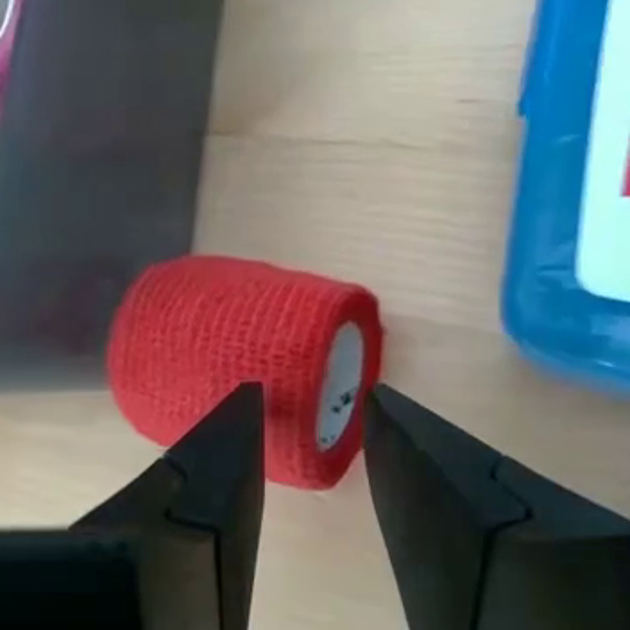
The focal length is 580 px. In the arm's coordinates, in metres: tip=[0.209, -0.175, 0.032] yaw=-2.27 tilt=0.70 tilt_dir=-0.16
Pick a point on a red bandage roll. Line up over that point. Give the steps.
Red bandage roll: pixel (242, 366)
Going straight down, the gripper lands at: (328, 410)
Gap right in the picture ≈ -0.016 m
Gap up in the picture ≈ 0.009 m
Picture right, in the arm's axes = (cos(yaw), sin(yaw)) = (cos(-2.27), sin(-2.27)) = (-0.644, -0.765)
Picture up, in the arm's axes = (-sin(yaw), cos(yaw)) = (0.765, -0.644)
Move = gap right × picture right + gap up × picture up = -0.016 × (-0.644, -0.765) + 0.009 × (0.765, -0.644) = (0.017, 0.006) m
Target = tip + move = (0.209, -0.175) + (0.017, 0.006) = (0.226, -0.169) m
Distance to move = √(0.017² + 0.006²) = 0.018 m
Lined up to begin with (within 0.02 m)? 0.018 < 0.02, so yes
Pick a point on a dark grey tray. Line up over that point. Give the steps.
Dark grey tray: pixel (81, 188)
Going straight down, the gripper lands at: (328, 410)
Gap right in the picture ≈ -0.058 m
Gap up in the picture ≈ 0.054 m
Picture right, in the arm's axes = (cos(yaw), sin(yaw)) = (cos(-2.27), sin(-2.27)) = (-0.644, -0.765)
Picture up, in the arm's axes = (-sin(yaw), cos(yaw)) = (0.765, -0.644)
Move = gap right × picture right + gap up × picture up = -0.058 × (-0.644, -0.765) + 0.054 × (0.765, -0.644) = (0.079, 0.010) m
Target = tip + move = (0.209, -0.175) + (0.079, 0.010) = (0.288, -0.165) m
Distance to move = √(0.079² + 0.010²) = 0.080 m
Lined up to begin with (within 0.02 m)? 0.080 ≥ 0.02, so no
